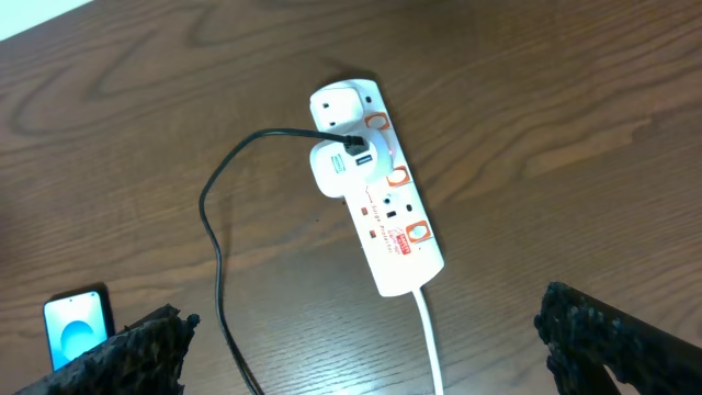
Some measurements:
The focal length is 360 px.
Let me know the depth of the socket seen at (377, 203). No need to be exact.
Around 13 inches.
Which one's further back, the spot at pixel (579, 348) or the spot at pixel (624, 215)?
The spot at pixel (624, 215).
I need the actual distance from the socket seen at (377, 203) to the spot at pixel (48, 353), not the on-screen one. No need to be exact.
Around 16 inches.
